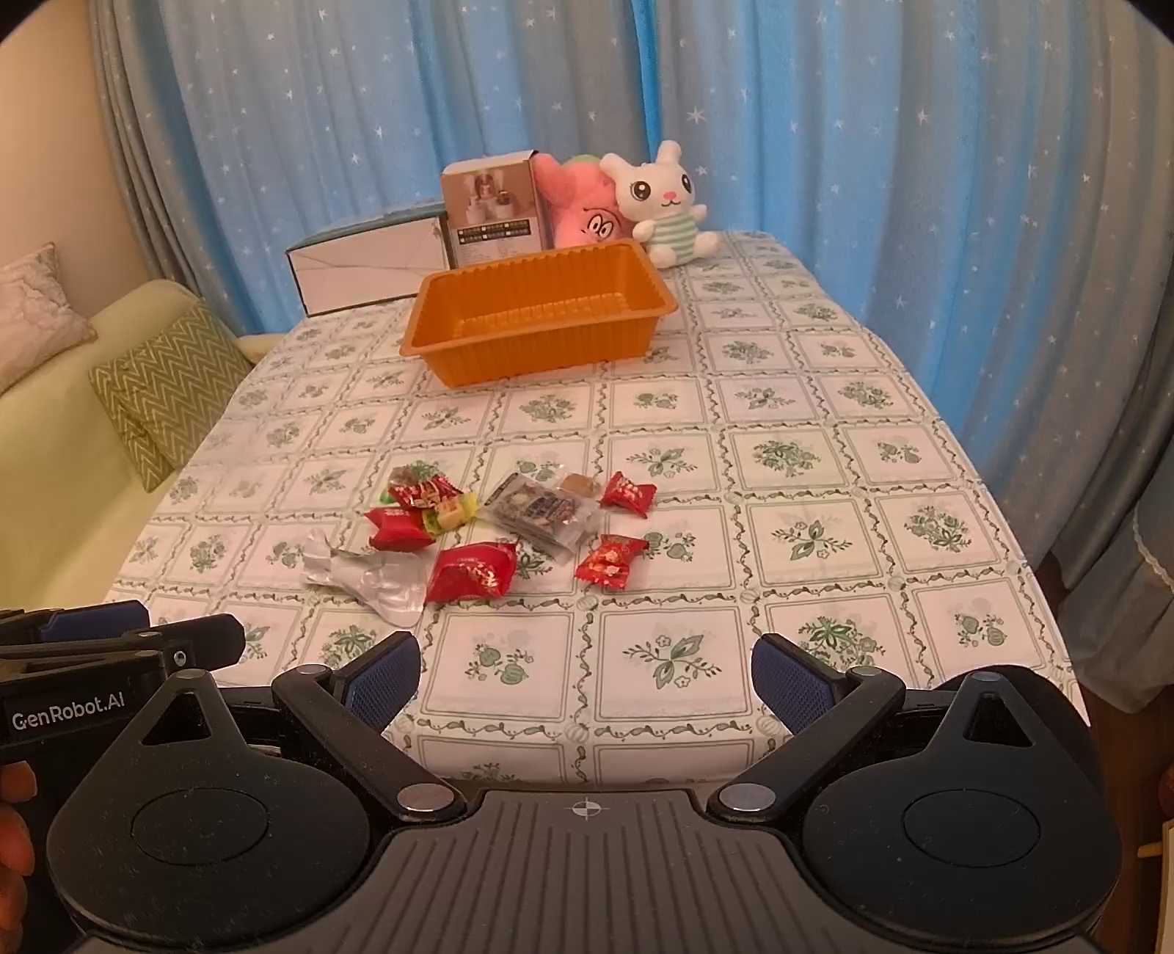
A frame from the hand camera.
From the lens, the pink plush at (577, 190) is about 70.7 centimeters away.
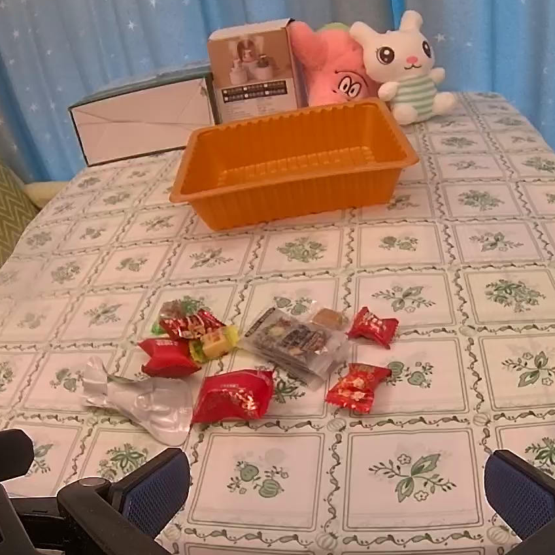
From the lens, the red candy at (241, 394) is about 33.6 centimeters away.
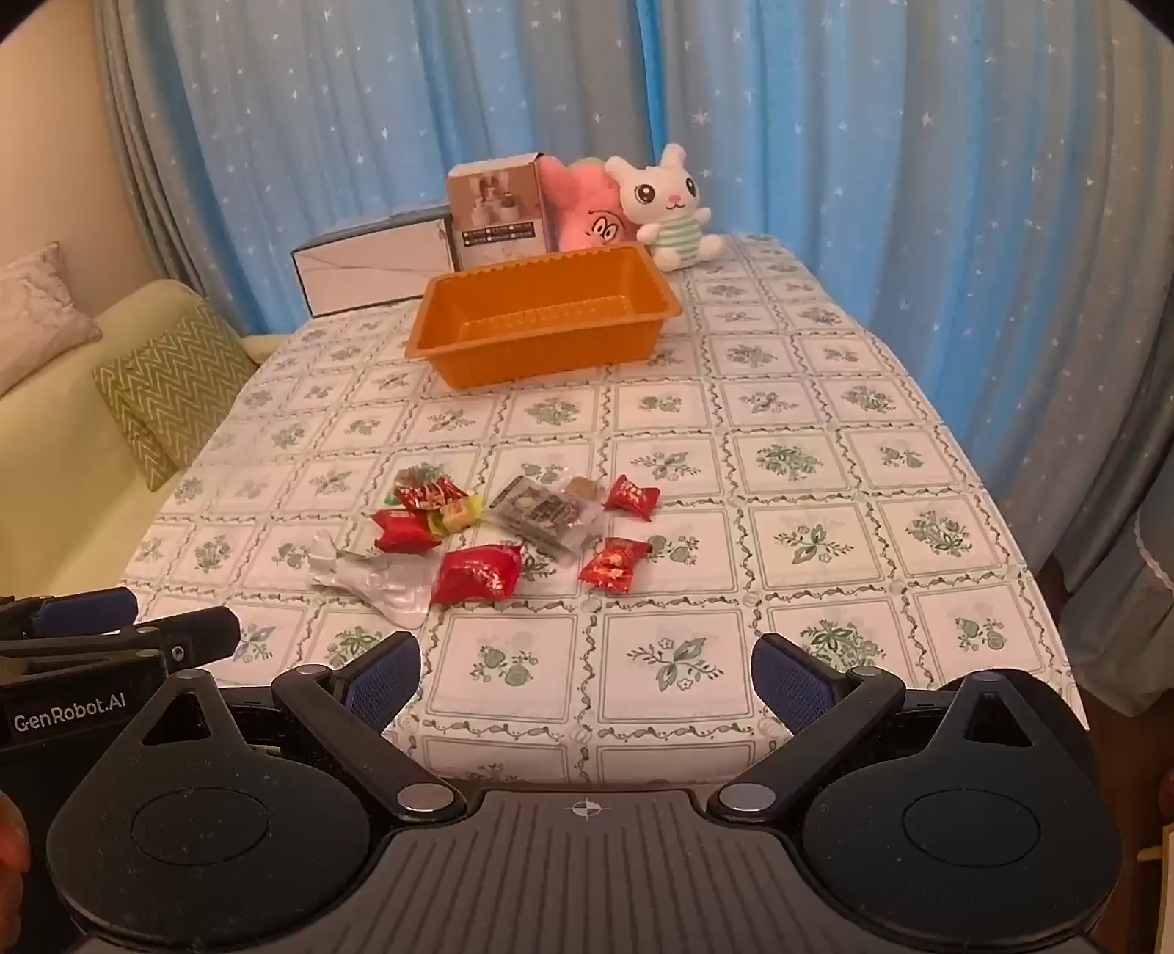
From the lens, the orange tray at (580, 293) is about 66.2 centimeters away.
